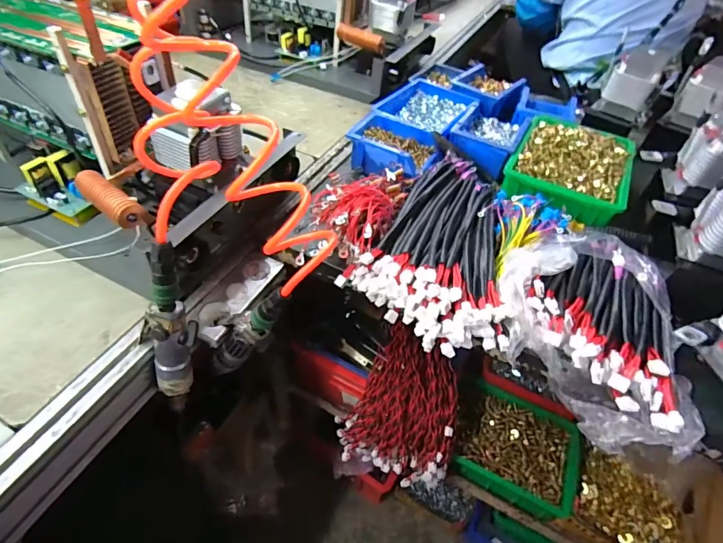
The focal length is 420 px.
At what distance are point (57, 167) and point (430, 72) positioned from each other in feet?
2.650

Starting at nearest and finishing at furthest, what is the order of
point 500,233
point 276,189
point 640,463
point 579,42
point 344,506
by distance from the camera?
point 276,189
point 500,233
point 640,463
point 344,506
point 579,42

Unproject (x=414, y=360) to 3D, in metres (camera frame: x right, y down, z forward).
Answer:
(0.093, 0.159, 0.762)

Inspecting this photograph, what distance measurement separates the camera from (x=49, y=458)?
0.410 metres

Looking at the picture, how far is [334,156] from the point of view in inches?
31.81

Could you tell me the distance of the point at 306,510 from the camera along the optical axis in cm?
110.4

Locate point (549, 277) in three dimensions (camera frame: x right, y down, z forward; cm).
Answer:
(23.9, 0.7, 55.1)

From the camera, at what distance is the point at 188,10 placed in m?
1.070

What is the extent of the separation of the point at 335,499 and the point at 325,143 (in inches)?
35.02

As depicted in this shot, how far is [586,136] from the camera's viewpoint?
0.757m

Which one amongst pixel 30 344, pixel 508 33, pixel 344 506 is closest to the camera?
pixel 30 344

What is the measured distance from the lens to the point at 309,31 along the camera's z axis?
1019mm

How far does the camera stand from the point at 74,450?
1.438 feet

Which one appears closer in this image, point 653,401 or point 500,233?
point 653,401

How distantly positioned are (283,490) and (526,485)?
641 mm

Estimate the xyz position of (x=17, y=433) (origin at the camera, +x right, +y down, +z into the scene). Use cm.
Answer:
(-34.5, 16.2, 40.9)

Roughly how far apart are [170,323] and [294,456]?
0.825 m

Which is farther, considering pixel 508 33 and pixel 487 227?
pixel 508 33

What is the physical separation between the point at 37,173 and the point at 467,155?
0.683 m

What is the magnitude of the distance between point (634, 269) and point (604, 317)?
119 millimetres

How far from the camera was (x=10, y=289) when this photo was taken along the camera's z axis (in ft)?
1.722

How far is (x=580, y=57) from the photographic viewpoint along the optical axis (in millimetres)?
1253

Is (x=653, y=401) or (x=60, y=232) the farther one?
(x=60, y=232)
